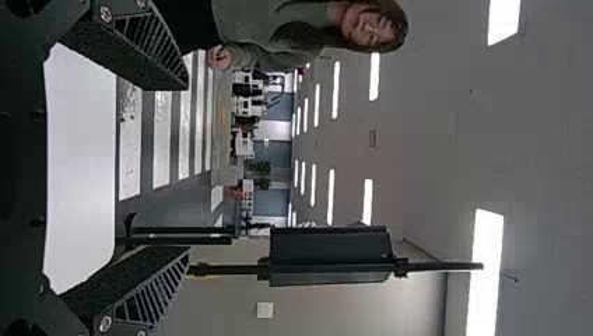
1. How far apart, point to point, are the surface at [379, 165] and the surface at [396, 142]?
Approximately 57.7 centimeters.
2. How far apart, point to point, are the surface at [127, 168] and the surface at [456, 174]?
Approximately 272.0 centimeters.
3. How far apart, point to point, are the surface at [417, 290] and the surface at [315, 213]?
Approximately 593.8 centimeters.
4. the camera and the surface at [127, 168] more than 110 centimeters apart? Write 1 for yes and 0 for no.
1
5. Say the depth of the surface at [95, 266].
That's 67.7 centimeters.
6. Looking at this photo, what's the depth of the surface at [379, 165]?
Roughly 414.8 centimeters.
